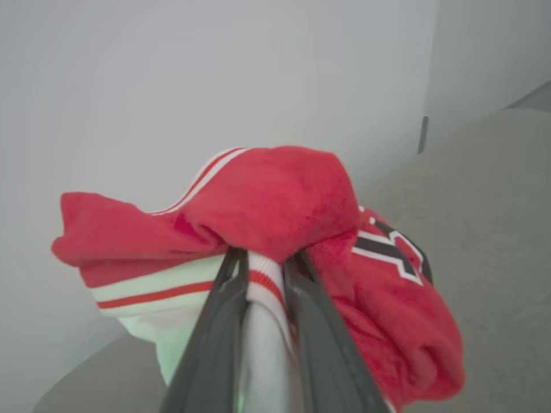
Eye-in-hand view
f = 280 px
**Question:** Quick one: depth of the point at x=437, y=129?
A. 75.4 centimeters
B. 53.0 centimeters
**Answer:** A.

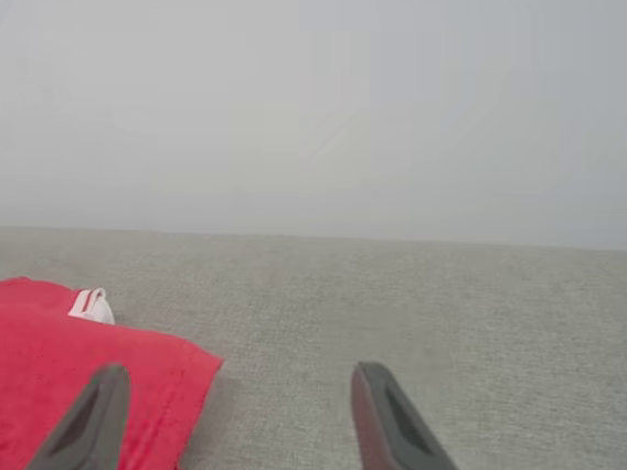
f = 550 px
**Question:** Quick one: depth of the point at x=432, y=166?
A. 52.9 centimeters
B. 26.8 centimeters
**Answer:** A.

